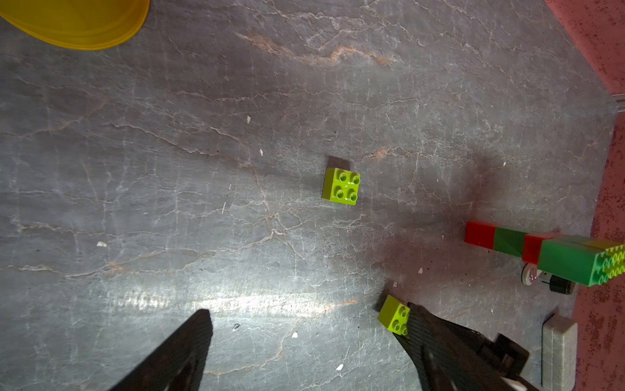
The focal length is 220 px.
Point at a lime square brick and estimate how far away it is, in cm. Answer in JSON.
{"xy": [341, 182], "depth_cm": 21.9}
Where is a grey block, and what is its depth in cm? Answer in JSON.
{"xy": [558, 327], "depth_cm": 47.7}
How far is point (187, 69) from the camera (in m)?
0.175
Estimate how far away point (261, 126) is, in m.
0.203
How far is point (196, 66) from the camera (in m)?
0.177
